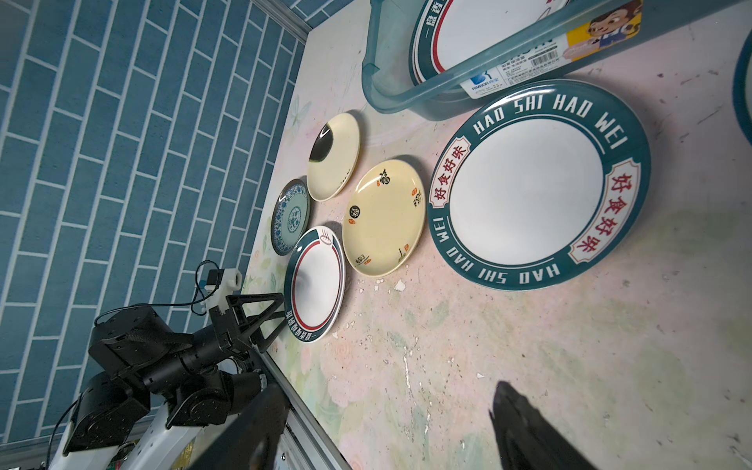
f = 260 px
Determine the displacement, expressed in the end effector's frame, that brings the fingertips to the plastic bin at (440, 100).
right: 6.2 centimeters; up: 8.9 centimeters; forward: 25.1 centimeters
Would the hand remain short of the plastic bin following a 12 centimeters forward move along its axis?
yes
